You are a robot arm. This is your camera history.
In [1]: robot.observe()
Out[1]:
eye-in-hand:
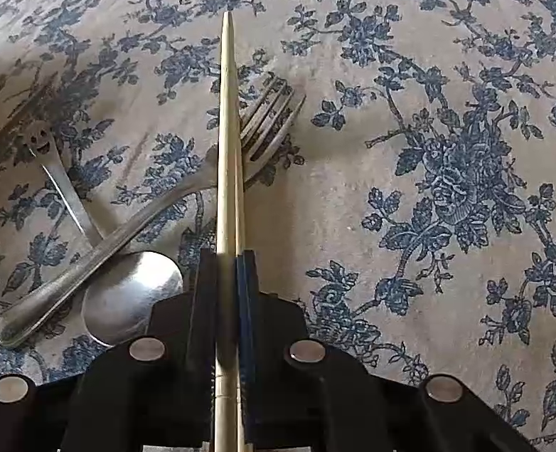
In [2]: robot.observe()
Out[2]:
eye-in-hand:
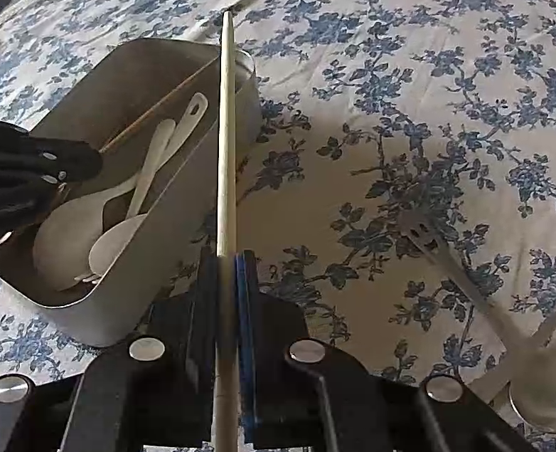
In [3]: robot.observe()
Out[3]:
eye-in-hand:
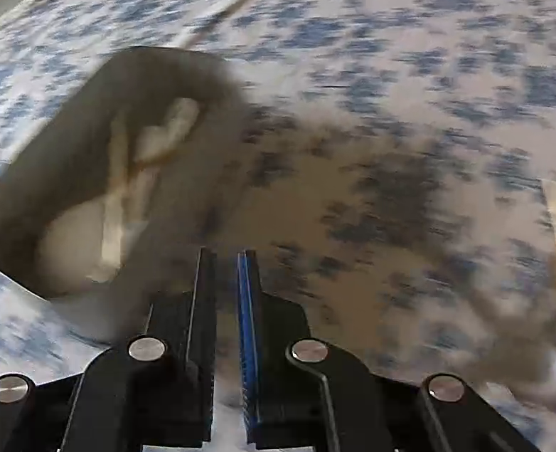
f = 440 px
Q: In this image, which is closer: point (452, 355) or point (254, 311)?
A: point (254, 311)
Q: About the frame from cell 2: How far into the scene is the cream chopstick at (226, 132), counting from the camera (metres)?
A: 0.163
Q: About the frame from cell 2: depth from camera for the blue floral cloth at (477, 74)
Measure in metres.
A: 0.329
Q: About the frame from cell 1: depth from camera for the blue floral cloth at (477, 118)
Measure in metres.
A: 0.204
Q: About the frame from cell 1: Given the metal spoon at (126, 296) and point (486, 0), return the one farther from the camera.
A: point (486, 0)
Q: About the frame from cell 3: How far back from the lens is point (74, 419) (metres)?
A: 0.055
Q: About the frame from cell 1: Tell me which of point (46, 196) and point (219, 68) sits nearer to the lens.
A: point (46, 196)
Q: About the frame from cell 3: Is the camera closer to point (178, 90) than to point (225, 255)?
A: No.
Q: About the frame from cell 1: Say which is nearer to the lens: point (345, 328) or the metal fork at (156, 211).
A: point (345, 328)
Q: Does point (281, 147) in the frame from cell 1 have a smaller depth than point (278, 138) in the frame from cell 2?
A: Yes.
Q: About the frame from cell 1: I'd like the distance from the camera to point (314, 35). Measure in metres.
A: 0.245
